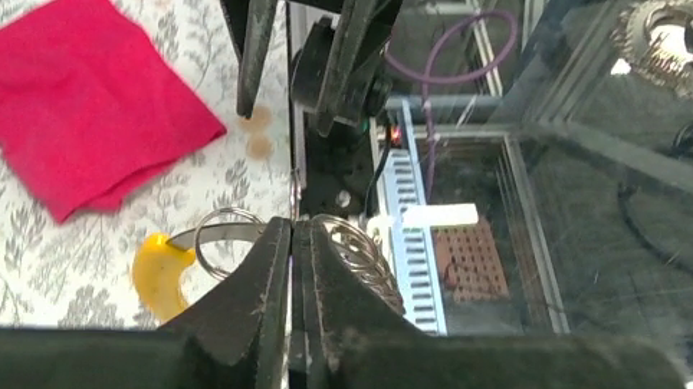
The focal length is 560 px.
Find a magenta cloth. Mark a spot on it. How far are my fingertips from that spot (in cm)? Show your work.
Where the fingertips would meet: at (288, 229), depth ≈ 14.9 cm
Magenta cloth: at (71, 86), depth ≈ 60.4 cm
Ahead = object depth − fingertip depth = 60.4 − 14.9 = 45.5 cm
Right of the fingertips ≈ -24.7 cm
Down from the fingertips ≈ -9.7 cm
Distance = √(ahead² + right² + down²) = √(45.5² + (-24.7)² + (-9.7)²) = 52.7 cm
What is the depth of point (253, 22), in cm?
17.4
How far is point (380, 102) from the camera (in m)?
0.487
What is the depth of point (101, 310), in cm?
50.7
